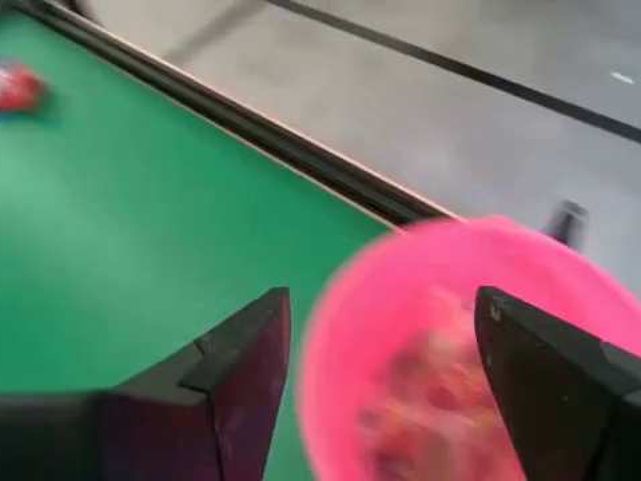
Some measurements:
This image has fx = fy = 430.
(1) Camera-to-spot at pixel column 84, row 341 range in centimetres? Answer in JSON.
Solution: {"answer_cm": 31.9}
(2) Could you estimate how far the spot at pixel column 311, row 279 is from the camera in centimetres? Answer in JSON.
Solution: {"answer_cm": 32.5}
(3) What distance separates the spot at pixel column 295, row 412 from the camera in centimetres? Answer in JSON.
Solution: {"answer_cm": 27.7}
(4) Is the separation between the spot at pixel column 522, row 130 and the camera under 85 cm? Answer in JSON.
Solution: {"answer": false}
(5) Any idea how far the spot at pixel column 295, row 412 is from the spot at pixel column 18, row 326 in centimetres? Answer in JSON.
Solution: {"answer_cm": 21.9}
(6) Along the viewing direction, how far away is the spot at pixel column 540, row 211 in centimetres? Answer in JSON.
Solution: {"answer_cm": 130.6}
(7) From where this photo was taken, how far away is the spot at pixel column 76, row 235 in centimetres? Answer in JSON.
Solution: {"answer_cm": 37.0}
(8) depth of the spot at pixel column 18, row 326
I need it in centimetres. Answer in JSON.
Solution: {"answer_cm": 33.0}
